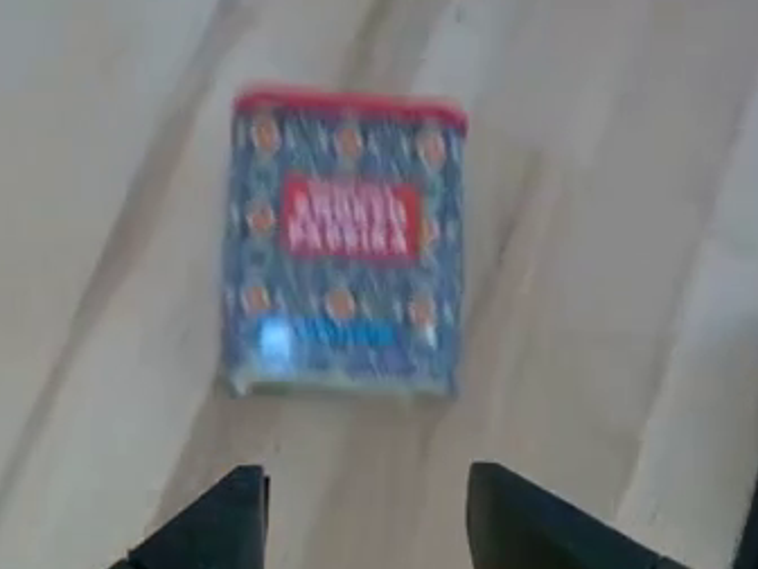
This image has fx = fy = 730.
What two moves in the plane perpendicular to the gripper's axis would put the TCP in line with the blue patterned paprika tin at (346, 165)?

right 0.3 cm, then up 3.8 cm

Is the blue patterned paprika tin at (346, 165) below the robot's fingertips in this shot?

no

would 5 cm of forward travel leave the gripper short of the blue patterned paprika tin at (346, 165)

yes

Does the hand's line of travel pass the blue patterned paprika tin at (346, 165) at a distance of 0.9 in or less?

no

